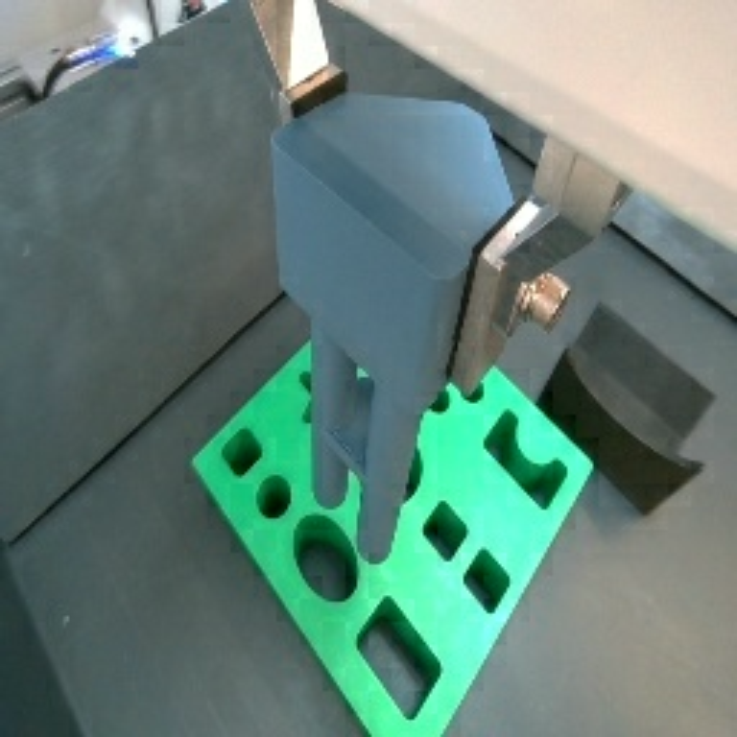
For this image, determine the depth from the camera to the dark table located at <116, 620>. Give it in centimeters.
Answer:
approx. 34.9 cm
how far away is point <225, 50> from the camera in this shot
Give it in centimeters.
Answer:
approx. 45.1 cm
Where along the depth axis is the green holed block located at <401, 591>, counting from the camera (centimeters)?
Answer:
approx. 31.8 cm
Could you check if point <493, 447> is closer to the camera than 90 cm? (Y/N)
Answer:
Y
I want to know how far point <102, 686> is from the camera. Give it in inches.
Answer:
approx. 13.0 in
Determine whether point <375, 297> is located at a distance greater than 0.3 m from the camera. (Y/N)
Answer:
N
